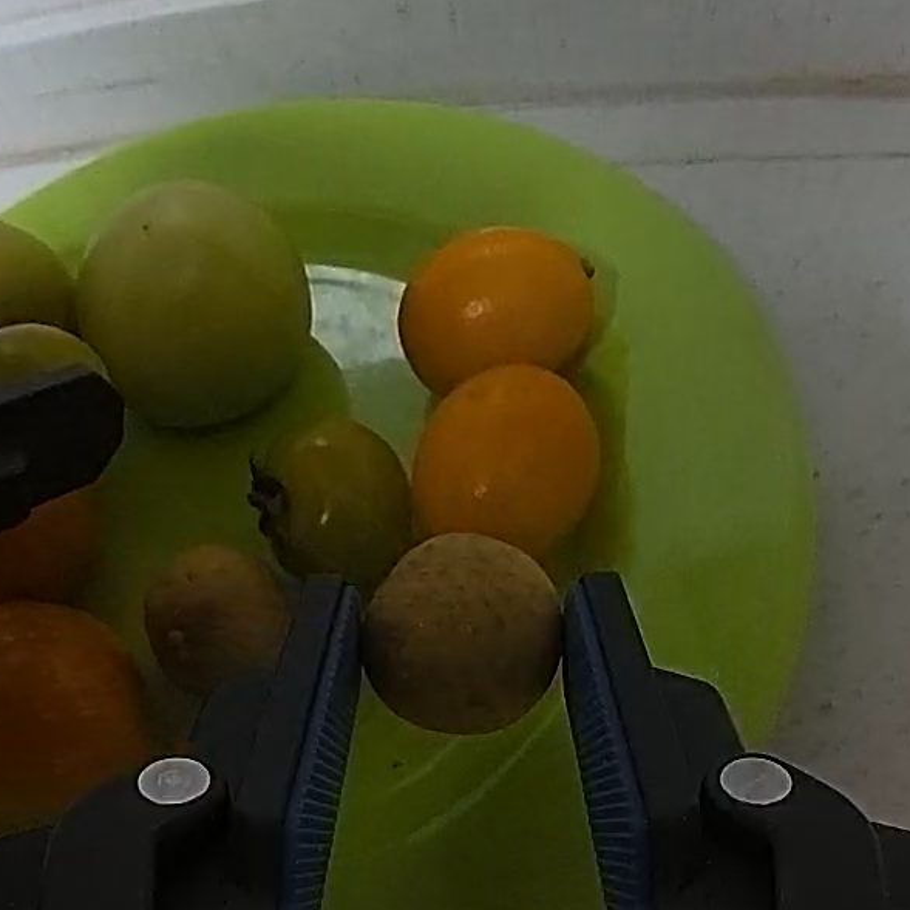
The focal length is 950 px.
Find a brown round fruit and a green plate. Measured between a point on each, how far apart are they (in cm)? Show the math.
Brown round fruit: at (459, 631), depth ≈ 10.9 cm
Green plate: at (459, 881), depth ≈ 12.7 cm
Difference in the image plane ≈ 4.7 cm
Depth difference = 12.7 - 10.9 = 1.8 cm
Total distance = sqrt(difference in the image plane^2 + depth difference^2) = sqrt(4.7^2 + 1.8^2) = 5.0 cm
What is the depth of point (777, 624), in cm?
14.1
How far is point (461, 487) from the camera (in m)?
0.158
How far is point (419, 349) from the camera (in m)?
0.183
